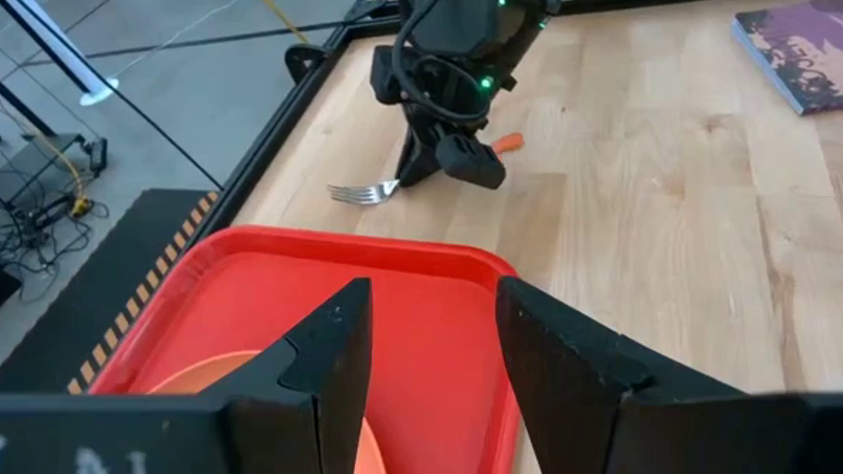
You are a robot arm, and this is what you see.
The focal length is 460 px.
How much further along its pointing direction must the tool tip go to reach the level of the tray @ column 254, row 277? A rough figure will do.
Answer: Around 32 cm forward.
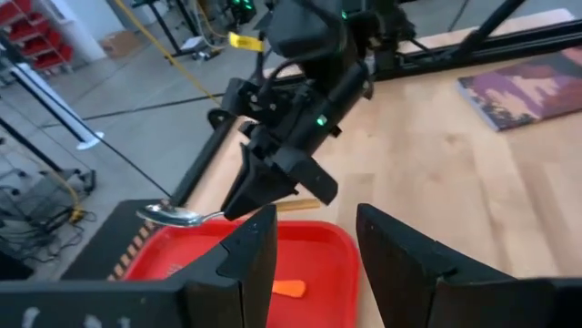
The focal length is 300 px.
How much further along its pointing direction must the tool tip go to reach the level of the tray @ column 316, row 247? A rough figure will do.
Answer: Around 25 cm forward.
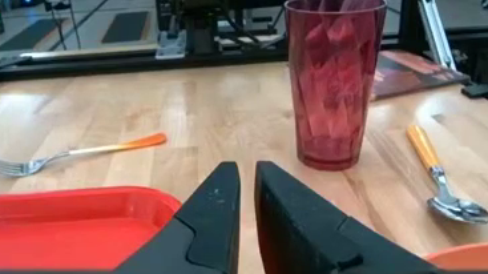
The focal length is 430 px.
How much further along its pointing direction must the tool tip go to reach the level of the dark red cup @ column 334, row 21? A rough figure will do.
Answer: Around 28 cm forward.
